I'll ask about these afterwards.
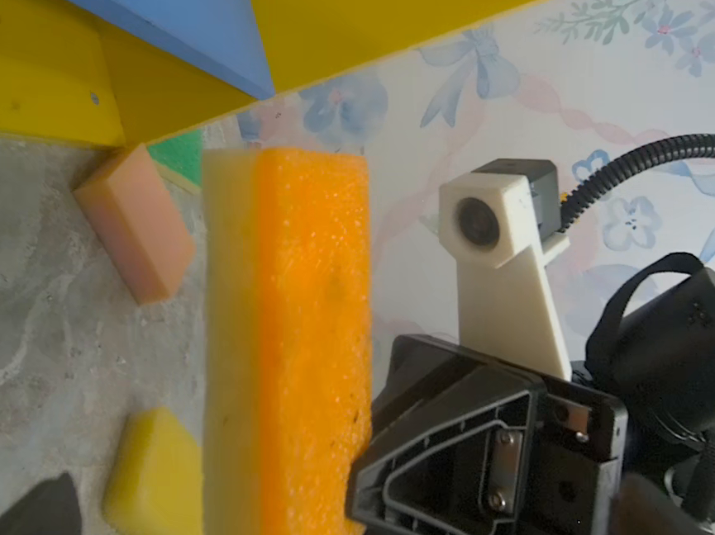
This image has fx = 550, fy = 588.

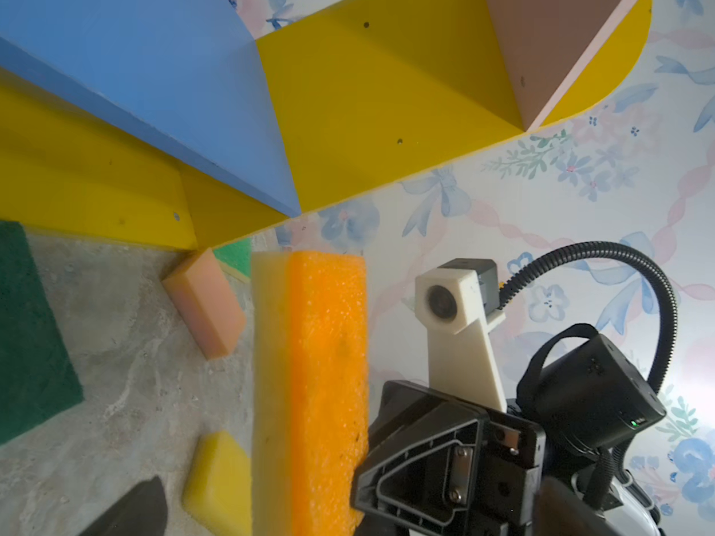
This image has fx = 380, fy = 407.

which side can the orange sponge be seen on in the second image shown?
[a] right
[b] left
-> [b] left
